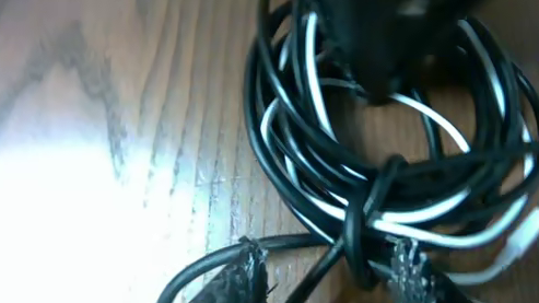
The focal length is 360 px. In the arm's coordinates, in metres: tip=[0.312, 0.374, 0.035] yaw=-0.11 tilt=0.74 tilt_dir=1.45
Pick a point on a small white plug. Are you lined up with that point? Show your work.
Small white plug: pixel (535, 222)
Going straight down, the gripper lands at: (322, 271)
Offset right in the picture ~ 0.083 m
Offset up in the picture ~ 0.018 m
Picture right, in the arm's axes = (cos(yaw), sin(yaw)) = (cos(-0.11), sin(-0.11)) = (0.994, -0.110)
Picture up, in the arm's axes = (-sin(yaw), cos(yaw)) = (0.110, 0.994)
Move = offset right * picture right + offset up * picture up = 0.083 * (0.994, -0.110) + 0.018 * (0.110, 0.994) = (0.084, 0.009) m
Target = tip + move = (0.312, 0.374) + (0.084, 0.009) = (0.396, 0.383) m
Distance to move = sqrt(0.084**2 + 0.009**2) = 0.084 m
Lined up (within 0.02 m)? 0.084 >= 0.02, so no
